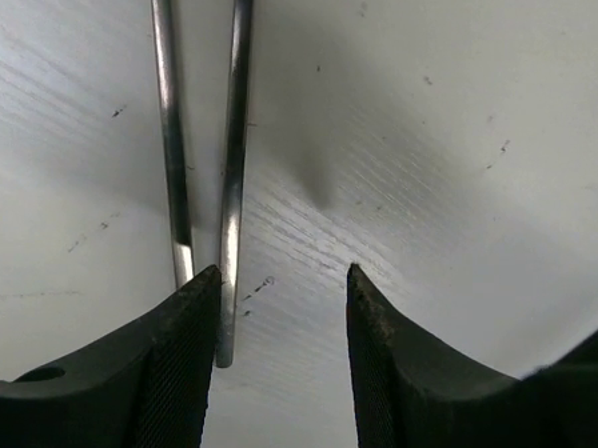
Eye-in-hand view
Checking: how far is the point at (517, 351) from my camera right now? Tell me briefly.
21.1 cm, roughly.
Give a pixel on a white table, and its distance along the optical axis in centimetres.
(502, 63), 14.4 cm
